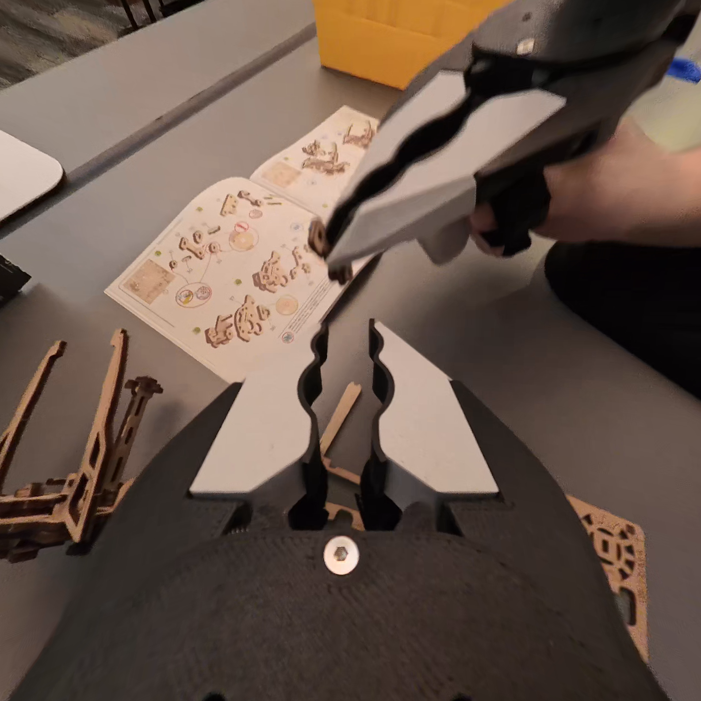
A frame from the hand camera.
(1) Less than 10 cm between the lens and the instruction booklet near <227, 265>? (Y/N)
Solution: N.
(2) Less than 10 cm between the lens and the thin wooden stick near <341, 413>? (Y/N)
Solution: N.
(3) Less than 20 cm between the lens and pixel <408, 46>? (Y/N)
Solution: N.
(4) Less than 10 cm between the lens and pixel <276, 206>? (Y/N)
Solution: N.
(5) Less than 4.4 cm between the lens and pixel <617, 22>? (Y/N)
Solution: N.
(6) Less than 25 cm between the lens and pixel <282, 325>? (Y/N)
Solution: Y.
